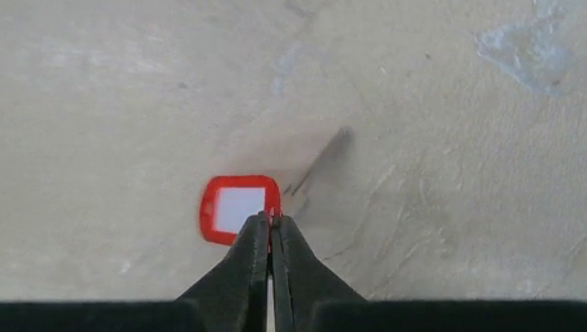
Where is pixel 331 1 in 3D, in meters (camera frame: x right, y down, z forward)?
(0.013, -0.056, 0.185)

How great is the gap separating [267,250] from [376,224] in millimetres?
85

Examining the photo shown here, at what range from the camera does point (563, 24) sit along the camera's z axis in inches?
7.08

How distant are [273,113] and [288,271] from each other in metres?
0.097

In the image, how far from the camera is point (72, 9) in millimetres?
192

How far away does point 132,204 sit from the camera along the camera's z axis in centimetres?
20.1

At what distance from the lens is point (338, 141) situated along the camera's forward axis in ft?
0.628

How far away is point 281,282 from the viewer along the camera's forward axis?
0.097 m

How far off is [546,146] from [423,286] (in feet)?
0.206

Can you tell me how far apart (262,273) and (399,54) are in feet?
0.357

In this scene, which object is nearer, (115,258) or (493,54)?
(493,54)

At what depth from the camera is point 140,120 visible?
0.196 m

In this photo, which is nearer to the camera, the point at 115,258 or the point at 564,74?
the point at 564,74

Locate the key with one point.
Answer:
(237, 207)

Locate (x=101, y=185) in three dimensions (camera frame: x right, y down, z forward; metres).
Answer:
(-0.070, 0.007, 0.201)

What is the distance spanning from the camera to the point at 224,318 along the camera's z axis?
81mm

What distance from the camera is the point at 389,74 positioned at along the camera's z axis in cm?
18.7
